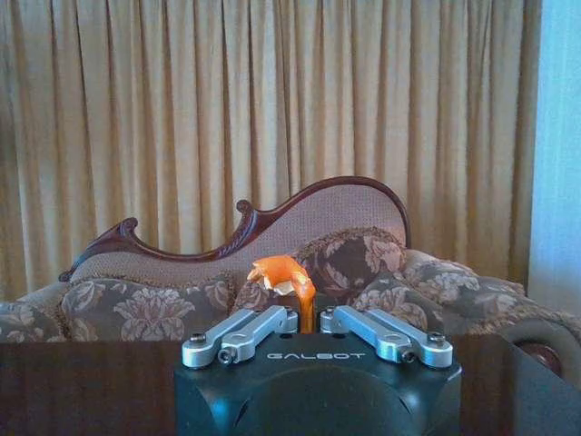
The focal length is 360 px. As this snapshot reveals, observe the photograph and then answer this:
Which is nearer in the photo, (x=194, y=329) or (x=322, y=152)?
(x=194, y=329)

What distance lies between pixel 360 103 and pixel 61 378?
2.133 metres

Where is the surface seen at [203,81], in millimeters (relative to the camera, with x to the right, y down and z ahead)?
(-503, -839, 2150)

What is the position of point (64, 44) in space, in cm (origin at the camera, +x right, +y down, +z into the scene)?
(-132.3, -104.1, 210.0)

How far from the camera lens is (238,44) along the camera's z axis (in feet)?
6.963

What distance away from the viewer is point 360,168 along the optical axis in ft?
7.367

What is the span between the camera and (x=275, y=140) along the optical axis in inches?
84.83

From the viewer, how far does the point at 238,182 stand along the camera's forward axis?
2191 millimetres

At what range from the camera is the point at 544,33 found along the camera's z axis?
1.777 metres

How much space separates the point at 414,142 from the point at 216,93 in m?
1.267

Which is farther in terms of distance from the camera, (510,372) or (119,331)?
(119,331)

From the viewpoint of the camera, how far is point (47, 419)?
1.222ft

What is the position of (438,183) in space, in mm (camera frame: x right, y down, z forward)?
(974, -235, 2272)

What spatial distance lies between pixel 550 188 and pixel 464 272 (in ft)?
2.879

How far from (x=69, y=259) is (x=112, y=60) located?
1269 mm

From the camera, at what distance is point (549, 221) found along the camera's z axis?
175.1 centimetres

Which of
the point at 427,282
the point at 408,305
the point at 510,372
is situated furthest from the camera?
the point at 427,282

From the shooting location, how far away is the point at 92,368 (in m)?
0.472

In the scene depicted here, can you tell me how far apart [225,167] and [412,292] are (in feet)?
4.853

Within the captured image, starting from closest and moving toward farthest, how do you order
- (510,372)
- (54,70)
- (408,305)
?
(510,372), (408,305), (54,70)

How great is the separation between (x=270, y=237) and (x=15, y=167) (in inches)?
66.87

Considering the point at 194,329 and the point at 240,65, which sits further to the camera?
the point at 240,65

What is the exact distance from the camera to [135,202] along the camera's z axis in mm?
2201
